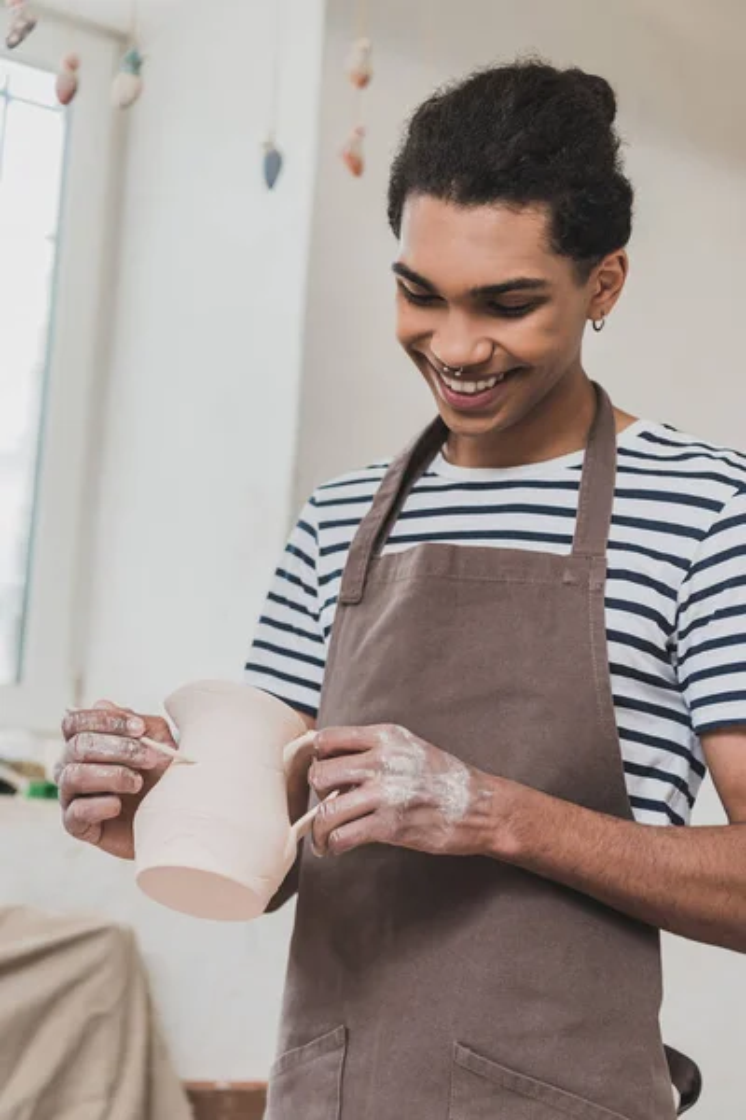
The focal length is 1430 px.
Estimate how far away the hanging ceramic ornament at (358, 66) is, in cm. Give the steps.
Edges: (360, 38), (360, 89)
Real size ≈ 6.8 cm
Apparent size = 89 - 38 = 51 px
Distance from the camera = focal length * real size / apparent size = 1430 * 6.8 / 51 = 190.7 cm
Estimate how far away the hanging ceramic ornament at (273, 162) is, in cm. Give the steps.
Edges: (272, 140), (272, 190)
Real size ≈ 6.9 cm
Apparent size = 190 - 140 = 50 px
Distance from the camera = focal length * real size / apparent size = 1430 * 6.9 / 50 = 197.3 cm
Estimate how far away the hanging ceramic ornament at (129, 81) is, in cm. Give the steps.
Edges: (138, 49), (116, 107)
Real size ≈ 7.9 cm
Apparent size = sqrt((138 - 116)^2 + (107 - 49)^2) = 62 px
Distance from the camera = focal length * real size / apparent size = 1430 * 7.9 / 62 = 182.2 cm
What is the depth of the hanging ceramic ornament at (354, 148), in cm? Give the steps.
Edges: (357, 125), (356, 178)
Real size ≈ 7.0 cm
Apparent size = sqrt((357 - 356)^2 + (178 - 125)^2) = 53 px
Distance from the camera = focal length * real size / apparent size = 1430 * 7.0 / 53 = 188.9 cm
